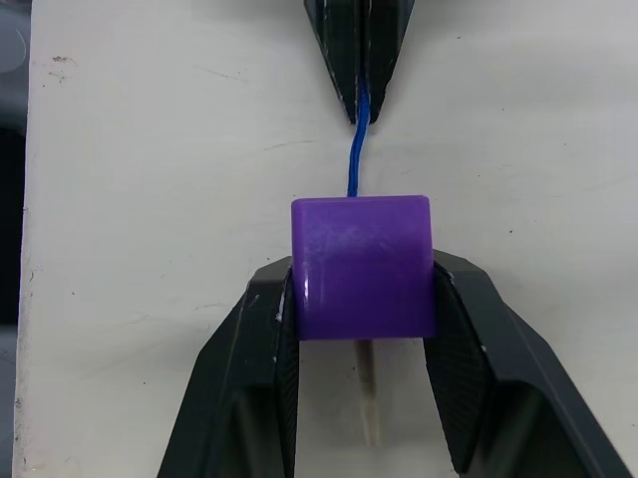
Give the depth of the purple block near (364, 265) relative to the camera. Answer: 8.2 cm
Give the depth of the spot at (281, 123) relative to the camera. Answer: 11.8 cm
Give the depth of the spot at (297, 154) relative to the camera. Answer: 11.6 cm
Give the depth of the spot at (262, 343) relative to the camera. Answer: 6.5 cm
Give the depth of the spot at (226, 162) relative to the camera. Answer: 11.6 cm
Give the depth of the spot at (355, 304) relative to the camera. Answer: 7.9 cm
